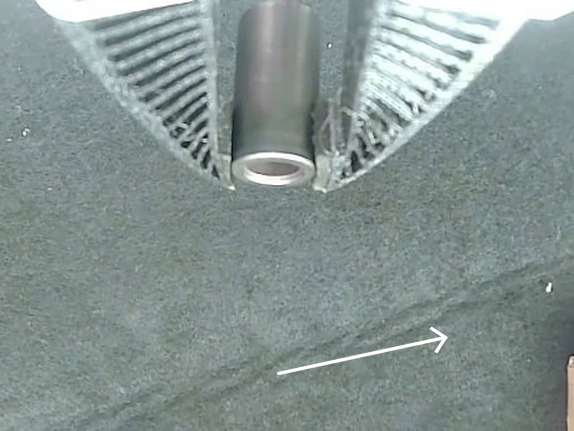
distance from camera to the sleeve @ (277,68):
126 millimetres
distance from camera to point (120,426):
206 millimetres
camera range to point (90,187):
196 millimetres
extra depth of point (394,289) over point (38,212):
33 millimetres
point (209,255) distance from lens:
207 millimetres
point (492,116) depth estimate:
226 millimetres
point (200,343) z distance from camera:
210 millimetres
